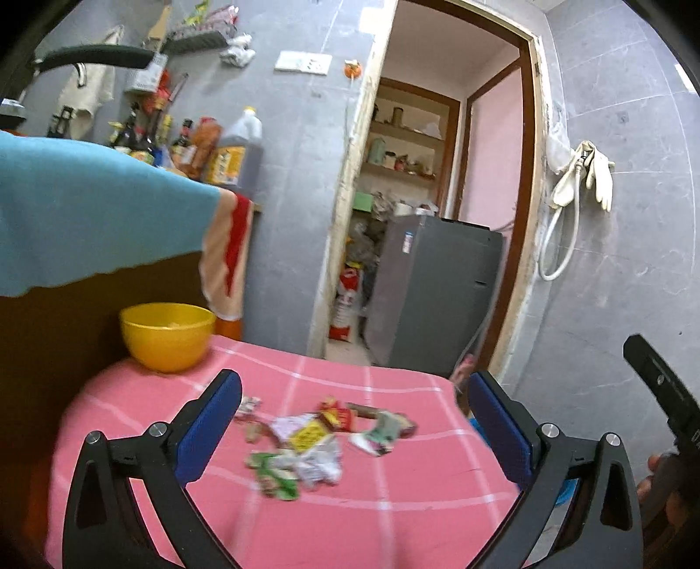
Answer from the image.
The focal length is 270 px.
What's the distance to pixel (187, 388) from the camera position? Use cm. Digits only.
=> 25.8
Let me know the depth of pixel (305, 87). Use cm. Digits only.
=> 63.0
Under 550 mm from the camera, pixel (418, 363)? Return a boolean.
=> false
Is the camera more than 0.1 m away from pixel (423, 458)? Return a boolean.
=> true
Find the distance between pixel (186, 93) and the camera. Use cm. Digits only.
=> 58.1
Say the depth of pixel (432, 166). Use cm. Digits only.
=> 200.2
